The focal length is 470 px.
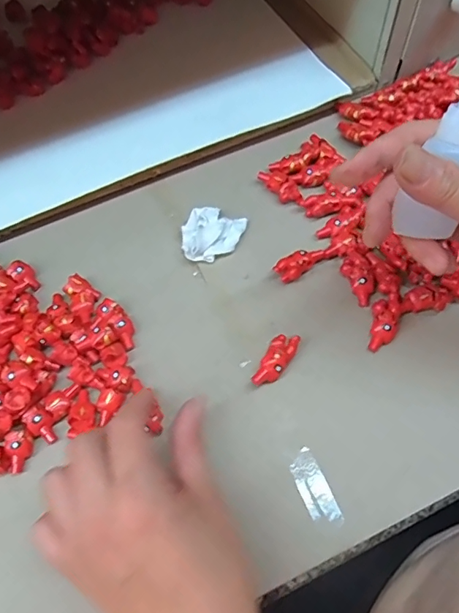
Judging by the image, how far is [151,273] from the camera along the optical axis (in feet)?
1.200

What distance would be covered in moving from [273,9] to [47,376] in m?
0.439

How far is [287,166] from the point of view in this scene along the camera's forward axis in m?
0.400

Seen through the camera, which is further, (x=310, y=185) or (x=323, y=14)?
(x=323, y=14)

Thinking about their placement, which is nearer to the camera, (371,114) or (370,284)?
(370,284)

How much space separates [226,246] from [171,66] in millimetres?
237

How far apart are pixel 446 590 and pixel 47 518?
0.832 feet

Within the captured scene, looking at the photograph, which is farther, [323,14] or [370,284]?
[323,14]

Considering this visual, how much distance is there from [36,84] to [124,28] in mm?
115

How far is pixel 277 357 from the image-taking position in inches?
12.33

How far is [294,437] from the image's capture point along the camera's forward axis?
30.6 centimetres

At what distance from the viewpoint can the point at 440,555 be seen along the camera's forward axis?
13.46 inches

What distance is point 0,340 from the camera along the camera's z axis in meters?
0.329

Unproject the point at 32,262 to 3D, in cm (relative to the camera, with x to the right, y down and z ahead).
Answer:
(-15.6, -3.4, 37.6)

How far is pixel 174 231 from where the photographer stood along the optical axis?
1.258 feet

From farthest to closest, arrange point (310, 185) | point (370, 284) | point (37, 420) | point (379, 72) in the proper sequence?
point (379, 72) → point (310, 185) → point (370, 284) → point (37, 420)

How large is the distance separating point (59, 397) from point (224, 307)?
13.0cm

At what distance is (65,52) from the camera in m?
0.453

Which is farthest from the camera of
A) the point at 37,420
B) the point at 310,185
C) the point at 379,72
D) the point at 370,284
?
the point at 379,72

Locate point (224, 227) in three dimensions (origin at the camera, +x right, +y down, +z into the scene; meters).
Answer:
(-0.004, -0.062, 0.373)

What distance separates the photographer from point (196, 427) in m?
0.269

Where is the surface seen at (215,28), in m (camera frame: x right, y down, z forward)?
(-0.014, -0.290, 0.495)

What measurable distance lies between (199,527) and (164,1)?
0.511m
